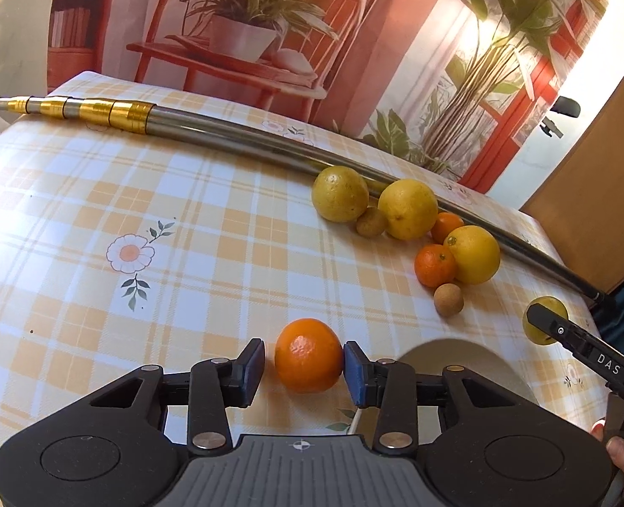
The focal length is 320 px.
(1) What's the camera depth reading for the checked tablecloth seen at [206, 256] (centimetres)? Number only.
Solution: 19.6
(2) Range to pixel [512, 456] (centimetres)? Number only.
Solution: 4.6
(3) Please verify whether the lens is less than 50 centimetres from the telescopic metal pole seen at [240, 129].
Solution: yes
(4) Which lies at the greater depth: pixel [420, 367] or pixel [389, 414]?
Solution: pixel [420, 367]
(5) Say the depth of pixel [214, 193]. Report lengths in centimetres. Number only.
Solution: 23.7
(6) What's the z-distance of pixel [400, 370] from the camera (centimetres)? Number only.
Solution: 9.4
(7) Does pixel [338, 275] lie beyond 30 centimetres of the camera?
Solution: no
